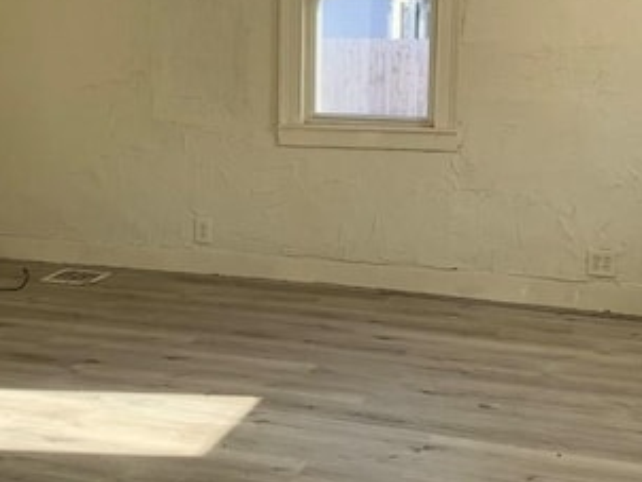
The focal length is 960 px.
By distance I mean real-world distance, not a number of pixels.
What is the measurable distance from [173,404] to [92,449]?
42 cm

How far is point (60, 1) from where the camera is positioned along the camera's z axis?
5.26 meters

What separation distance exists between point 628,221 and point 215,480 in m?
2.50

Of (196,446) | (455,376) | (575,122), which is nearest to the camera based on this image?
(196,446)

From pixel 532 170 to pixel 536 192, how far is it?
0.10 meters

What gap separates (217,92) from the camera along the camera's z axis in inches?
200

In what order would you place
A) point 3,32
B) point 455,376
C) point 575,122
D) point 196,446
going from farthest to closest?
point 3,32 > point 575,122 > point 455,376 > point 196,446

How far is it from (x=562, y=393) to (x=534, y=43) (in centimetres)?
174

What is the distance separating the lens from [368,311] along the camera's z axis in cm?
463

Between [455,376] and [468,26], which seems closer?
[455,376]

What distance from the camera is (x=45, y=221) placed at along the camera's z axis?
555 cm

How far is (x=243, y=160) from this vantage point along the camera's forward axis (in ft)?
16.7

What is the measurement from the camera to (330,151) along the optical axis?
493cm

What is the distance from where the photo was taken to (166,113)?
204 inches

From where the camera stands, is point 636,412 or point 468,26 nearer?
point 636,412

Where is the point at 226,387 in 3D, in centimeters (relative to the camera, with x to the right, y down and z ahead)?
(-36, 55, 365)

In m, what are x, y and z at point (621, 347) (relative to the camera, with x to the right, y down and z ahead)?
(1.28, 0.45, 4.14)

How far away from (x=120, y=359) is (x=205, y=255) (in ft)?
4.59

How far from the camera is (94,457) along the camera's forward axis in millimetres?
3068

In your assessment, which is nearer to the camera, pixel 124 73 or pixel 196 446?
pixel 196 446

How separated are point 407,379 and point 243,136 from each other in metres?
1.85

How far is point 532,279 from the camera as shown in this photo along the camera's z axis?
15.5ft

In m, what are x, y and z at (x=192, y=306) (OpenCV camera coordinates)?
(-0.63, 0.32, 4.68)
